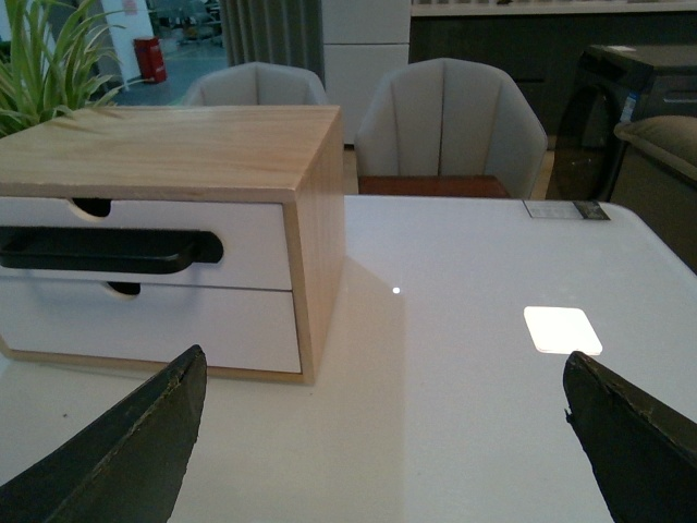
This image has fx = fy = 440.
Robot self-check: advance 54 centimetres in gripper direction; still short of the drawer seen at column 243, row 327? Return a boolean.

False

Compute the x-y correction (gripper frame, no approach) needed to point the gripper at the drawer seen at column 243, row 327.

Left 10.5 centimetres, then down 17.8 centimetres

